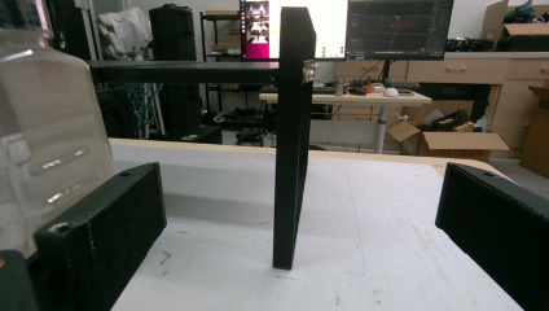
Seen from the camera, which is farther off, the spot at pixel (79, 178) or the spot at pixel (452, 93)?
A) the spot at pixel (452, 93)
B) the spot at pixel (79, 178)

A) the spot at pixel (452, 93)

Is the distance from the camera to the spot at pixel (346, 18) greater than the distance to the spot at pixel (540, 127)?
A) No
B) Yes

A) No

Say which is nearer to the lens: the spot at pixel (110, 105) or the spot at pixel (459, 96).
A) the spot at pixel (110, 105)
B) the spot at pixel (459, 96)

A) the spot at pixel (110, 105)

Give the depth of the spot at pixel (439, 96) relative to the camera.
A) 4.7 m
B) 2.3 m

B) 2.3 m

Give me the direct distance from the spot at pixel (110, 105) to the spot at pixel (459, 96).
A) 2.6 m
B) 1.7 m

A) 2.6 m

